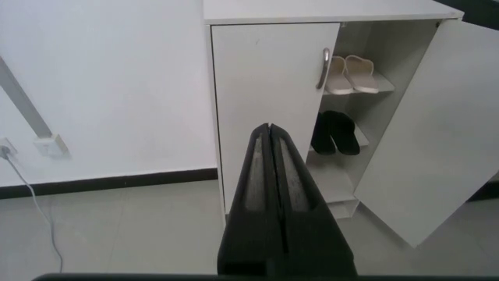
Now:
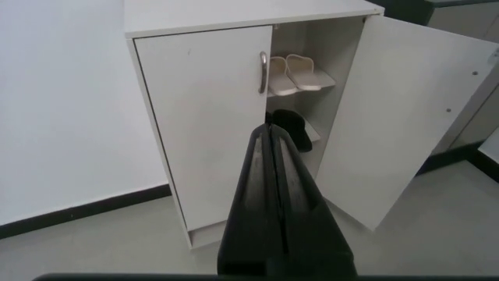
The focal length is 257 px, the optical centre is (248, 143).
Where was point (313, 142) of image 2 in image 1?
[362, 146]
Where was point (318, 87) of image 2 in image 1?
[375, 91]
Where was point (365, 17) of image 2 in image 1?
[439, 21]
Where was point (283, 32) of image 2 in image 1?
[346, 32]
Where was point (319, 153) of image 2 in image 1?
[366, 158]
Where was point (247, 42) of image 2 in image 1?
[313, 38]
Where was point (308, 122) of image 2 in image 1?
[358, 126]
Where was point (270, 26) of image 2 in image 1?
[338, 23]
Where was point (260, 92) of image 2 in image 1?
[318, 88]
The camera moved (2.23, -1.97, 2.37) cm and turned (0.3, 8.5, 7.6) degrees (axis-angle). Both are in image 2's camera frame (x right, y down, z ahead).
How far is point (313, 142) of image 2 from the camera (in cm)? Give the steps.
Same point in image 1: (362, 146)
Lens distortion: small
With the camera's turn undone = (362, 146) rotated by (-0.3, -8.5, -7.6) degrees = (319, 135)
Parallax in y = 135 - 142 = -7 px, too small to triangulate
Depth by eye ≈ 84.2 cm
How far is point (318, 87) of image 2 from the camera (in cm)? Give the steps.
Same point in image 1: (375, 91)
Lens distortion: small
With the camera's turn undone = (375, 91) rotated by (-0.3, -8.5, -7.6) degrees = (323, 82)
Parallax in x = 323 - 318 = 5 px, too small to triangulate
Depth by eye ≈ 61.4 cm
